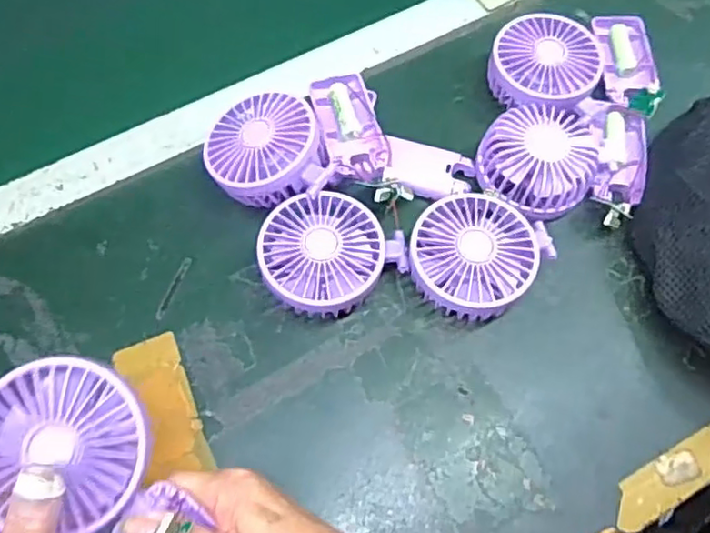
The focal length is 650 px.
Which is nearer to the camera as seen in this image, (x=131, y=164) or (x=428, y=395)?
(x=428, y=395)

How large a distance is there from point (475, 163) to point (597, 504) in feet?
0.850

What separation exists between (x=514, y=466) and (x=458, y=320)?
10.5 cm

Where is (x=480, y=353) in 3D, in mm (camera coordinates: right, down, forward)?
(88, 61, 465)

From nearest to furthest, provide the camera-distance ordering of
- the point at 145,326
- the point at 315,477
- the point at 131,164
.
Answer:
the point at 315,477 → the point at 145,326 → the point at 131,164

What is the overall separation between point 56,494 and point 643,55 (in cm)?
55.8

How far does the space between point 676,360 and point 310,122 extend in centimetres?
31.2

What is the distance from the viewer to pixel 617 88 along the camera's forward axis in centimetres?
56.2

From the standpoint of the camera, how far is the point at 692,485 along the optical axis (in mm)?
432

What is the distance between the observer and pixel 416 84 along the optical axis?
0.566m

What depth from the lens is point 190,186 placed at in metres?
0.515

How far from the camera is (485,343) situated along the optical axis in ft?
1.536

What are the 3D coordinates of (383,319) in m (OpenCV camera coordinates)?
(0.020, 0.038, 0.474)

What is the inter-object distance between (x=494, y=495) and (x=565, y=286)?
0.163 meters

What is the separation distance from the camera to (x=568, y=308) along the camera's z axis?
48.3 centimetres

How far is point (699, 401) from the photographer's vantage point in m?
0.456

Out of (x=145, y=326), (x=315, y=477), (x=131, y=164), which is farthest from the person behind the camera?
(x=131, y=164)

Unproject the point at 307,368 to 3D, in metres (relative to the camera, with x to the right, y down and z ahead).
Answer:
(-0.034, 0.071, 0.457)

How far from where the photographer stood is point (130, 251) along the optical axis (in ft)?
1.607

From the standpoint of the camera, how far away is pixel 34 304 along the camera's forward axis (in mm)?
468

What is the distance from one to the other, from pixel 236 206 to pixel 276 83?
0.385ft

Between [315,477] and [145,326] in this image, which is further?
[145,326]
